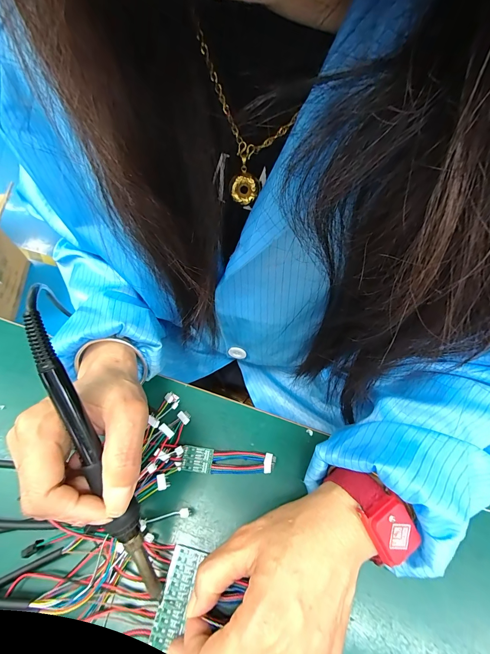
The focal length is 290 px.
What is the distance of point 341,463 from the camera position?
0.652ft

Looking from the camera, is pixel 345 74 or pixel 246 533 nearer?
pixel 345 74

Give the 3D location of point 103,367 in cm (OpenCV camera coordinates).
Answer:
(-11.1, 3.2, 22.5)

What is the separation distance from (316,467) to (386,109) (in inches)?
8.66

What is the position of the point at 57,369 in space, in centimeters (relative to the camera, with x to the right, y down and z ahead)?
(-10.6, 2.4, 16.3)

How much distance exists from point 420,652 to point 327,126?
32.2 centimetres

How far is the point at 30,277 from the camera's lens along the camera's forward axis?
148.8cm

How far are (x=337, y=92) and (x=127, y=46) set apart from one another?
8.6 cm

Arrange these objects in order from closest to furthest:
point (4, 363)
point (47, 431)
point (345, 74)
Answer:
1. point (345, 74)
2. point (47, 431)
3. point (4, 363)

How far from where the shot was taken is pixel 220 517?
9.17 inches

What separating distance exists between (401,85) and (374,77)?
1.3cm

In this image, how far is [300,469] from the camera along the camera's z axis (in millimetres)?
251

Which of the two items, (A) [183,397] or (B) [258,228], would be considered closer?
(B) [258,228]

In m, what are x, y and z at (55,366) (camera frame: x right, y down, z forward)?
(-0.107, 0.022, 0.163)

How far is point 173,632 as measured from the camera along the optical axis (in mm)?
193

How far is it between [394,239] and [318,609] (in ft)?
0.652

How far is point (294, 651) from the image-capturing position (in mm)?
147

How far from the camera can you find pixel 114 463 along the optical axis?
0.168m

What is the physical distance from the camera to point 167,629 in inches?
7.65

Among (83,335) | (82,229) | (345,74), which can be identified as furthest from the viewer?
(82,229)

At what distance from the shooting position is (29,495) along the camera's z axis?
0.149 m

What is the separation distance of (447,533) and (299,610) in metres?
0.097

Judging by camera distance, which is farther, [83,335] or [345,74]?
[83,335]
